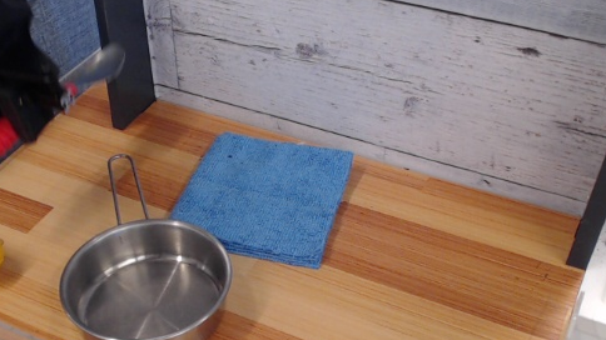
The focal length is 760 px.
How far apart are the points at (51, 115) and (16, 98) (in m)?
0.049
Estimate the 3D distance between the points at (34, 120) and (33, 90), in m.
0.035
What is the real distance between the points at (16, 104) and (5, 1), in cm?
5.4
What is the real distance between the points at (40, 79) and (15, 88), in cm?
2.5
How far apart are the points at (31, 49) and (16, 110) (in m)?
0.036
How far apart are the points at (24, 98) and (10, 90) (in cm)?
0.8
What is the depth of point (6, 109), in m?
0.431
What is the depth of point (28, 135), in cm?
45.2
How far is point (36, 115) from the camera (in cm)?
45.7
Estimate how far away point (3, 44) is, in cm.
41.2
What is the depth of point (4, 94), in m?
0.421
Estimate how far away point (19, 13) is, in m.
0.416
